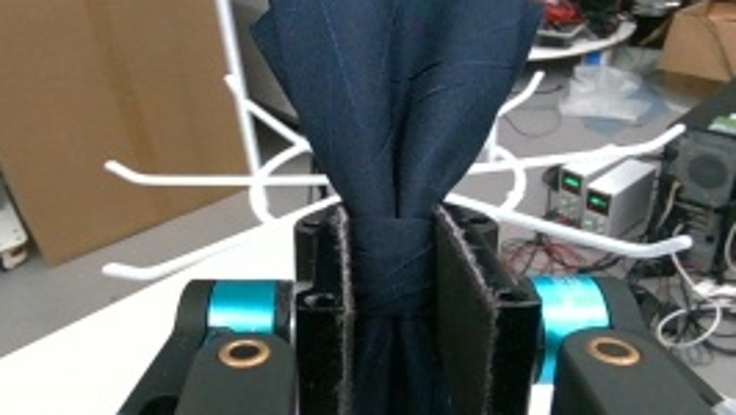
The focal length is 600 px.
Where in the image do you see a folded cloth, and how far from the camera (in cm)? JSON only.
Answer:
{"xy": [408, 84], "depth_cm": 10.5}

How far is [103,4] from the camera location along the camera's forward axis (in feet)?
5.239

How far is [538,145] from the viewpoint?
7.233 feet

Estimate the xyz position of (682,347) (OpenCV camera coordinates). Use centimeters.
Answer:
(65.6, 29.5, 129.0)

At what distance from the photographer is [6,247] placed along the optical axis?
1709 millimetres

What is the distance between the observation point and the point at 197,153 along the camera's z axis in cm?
192.1

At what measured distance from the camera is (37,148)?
5.322ft

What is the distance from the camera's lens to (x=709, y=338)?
1.304m

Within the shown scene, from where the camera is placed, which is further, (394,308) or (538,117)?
(538,117)

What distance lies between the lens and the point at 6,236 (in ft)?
5.741

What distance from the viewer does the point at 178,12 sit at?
1731mm

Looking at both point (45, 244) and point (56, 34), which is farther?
point (45, 244)

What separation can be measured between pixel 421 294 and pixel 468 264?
0.019 meters

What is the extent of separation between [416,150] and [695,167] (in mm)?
1489

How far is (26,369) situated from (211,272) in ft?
0.572

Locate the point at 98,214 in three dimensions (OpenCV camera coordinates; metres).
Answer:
(-0.827, 0.021, 1.790)

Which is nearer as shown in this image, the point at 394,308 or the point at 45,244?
the point at 394,308

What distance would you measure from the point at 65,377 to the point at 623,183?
1503 mm
